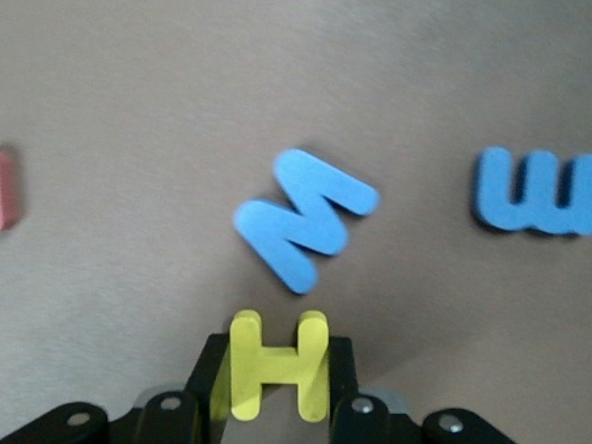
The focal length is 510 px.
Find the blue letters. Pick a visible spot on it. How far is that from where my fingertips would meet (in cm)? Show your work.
Where the fingertips would meet: at (278, 381), depth ≈ 16.4 cm
Blue letters: at (304, 216), depth ≈ 15.0 cm
Forward = object depth - fingertip depth = 15.0 - 16.4 = -1.4 cm
Right of the fingertips ≈ 0.9 cm
Down from the fingertips ≈ -5.4 cm
Straight-line distance = √(forward² + right² + down²) = √((-1.4)² + 0.9² + (-5.4)²) = 5.7 cm
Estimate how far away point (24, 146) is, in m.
0.158
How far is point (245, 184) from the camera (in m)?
0.158
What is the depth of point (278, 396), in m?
0.159
